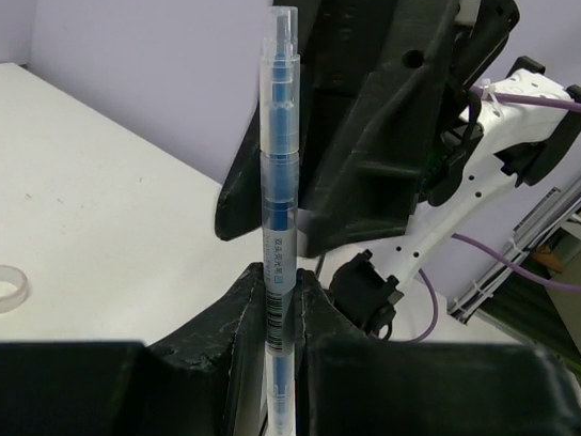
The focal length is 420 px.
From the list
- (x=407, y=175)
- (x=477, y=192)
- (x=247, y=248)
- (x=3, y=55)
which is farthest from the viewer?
(x=3, y=55)

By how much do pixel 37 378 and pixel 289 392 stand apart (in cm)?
12.8

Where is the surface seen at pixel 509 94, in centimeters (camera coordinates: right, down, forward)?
(19.7, -11.1, 37.4)

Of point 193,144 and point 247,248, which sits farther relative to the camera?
point 193,144

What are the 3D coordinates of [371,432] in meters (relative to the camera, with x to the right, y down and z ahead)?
(0.006, 0.015, 0.029)

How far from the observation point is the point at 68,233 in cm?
54.0

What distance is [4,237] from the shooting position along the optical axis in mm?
490

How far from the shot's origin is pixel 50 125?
2.324 feet

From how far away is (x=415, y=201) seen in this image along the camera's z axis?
17.1cm

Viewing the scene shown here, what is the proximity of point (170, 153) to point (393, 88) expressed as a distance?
774 millimetres

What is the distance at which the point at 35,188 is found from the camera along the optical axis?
0.578 meters

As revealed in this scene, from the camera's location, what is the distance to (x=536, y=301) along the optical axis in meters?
3.167

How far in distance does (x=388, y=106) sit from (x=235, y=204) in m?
0.061

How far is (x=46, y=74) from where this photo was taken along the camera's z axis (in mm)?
853

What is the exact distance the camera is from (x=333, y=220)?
0.135 meters

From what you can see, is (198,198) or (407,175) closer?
(407,175)

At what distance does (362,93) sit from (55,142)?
2.208 ft

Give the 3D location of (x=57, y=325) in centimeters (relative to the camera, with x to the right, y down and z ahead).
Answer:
(-24.3, 11.2, 43.4)

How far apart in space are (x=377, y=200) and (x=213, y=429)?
11.6 cm

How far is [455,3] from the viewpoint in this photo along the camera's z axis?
0.150 metres

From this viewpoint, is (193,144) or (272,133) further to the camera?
(193,144)

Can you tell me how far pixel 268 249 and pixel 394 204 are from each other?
0.227 feet

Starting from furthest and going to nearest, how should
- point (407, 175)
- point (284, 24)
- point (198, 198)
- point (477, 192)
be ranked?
point (198, 198) → point (477, 192) → point (407, 175) → point (284, 24)
